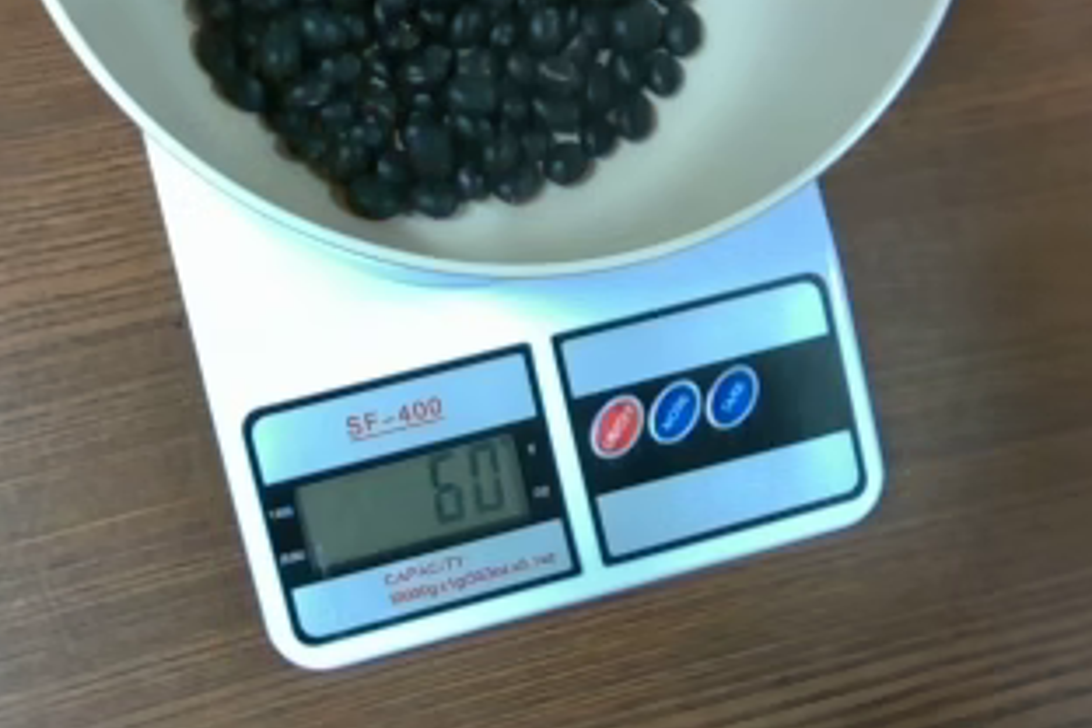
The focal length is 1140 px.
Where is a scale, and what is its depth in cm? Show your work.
Position in the image: (516, 446)
Edge pixels: (215, 413), (838, 264)
Size in pixels = √((838 − 215)² + (413 − 264)²) = 641 px
Real size ≈ 15.1 cm
Depth = focal length × real size / size in pixels = 1140 × 15.1 / 641 = 26.9 cm
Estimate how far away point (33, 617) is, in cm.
26.9
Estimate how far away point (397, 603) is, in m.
0.261
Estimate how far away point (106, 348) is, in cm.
27.6
